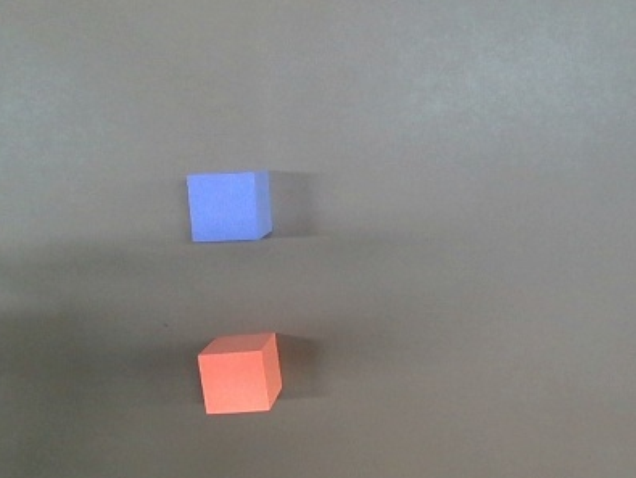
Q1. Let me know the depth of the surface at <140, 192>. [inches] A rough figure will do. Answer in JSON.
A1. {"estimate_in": 25}

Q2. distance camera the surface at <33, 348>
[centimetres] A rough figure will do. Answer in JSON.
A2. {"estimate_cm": 69}

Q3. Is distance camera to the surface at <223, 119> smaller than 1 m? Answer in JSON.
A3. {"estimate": true}

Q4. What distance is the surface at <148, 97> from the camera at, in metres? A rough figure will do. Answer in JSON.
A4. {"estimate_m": 0.63}

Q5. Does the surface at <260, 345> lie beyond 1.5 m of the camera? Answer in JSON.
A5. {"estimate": false}

